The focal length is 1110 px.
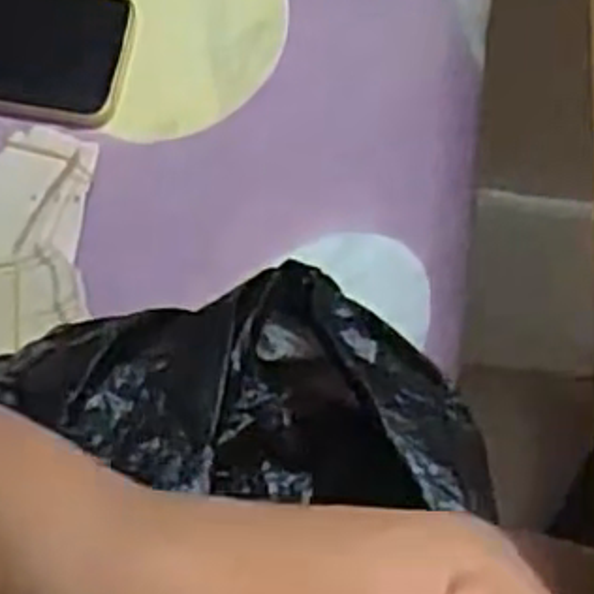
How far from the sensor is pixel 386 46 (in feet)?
1.883

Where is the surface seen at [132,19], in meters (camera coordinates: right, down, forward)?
(-0.086, -0.144, 0.573)

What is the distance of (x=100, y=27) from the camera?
573 mm

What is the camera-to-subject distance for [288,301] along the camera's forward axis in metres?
0.389

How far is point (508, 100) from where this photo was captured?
0.981 m

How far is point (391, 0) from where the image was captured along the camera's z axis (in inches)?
22.89

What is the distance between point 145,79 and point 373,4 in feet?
0.410

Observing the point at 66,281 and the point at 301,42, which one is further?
the point at 301,42

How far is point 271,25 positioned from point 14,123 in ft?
0.461

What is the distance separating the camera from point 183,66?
0.565m

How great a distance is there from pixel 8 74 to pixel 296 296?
0.830 ft

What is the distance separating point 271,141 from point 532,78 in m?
0.449

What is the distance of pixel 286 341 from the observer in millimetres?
396

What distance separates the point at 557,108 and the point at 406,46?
0.446m

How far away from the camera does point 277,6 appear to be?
56.4cm

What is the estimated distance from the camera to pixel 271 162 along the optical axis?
0.566 metres

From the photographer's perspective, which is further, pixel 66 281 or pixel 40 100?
pixel 40 100

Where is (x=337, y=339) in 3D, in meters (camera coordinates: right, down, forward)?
(0.013, 0.014, 0.364)

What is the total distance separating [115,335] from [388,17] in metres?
0.279

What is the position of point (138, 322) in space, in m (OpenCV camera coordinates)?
(-0.055, 0.009, 0.381)
